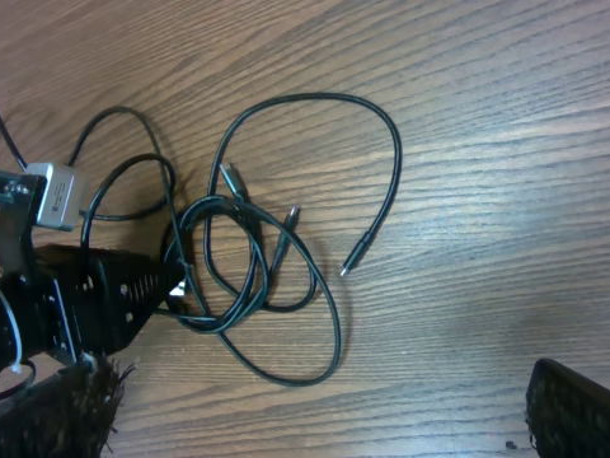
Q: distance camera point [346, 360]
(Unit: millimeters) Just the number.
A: 303
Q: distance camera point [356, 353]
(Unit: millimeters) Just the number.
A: 299
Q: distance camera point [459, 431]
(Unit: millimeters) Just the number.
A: 269
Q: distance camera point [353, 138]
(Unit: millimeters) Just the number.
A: 299
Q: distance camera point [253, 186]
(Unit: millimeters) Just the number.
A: 336
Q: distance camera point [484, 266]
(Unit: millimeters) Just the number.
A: 260
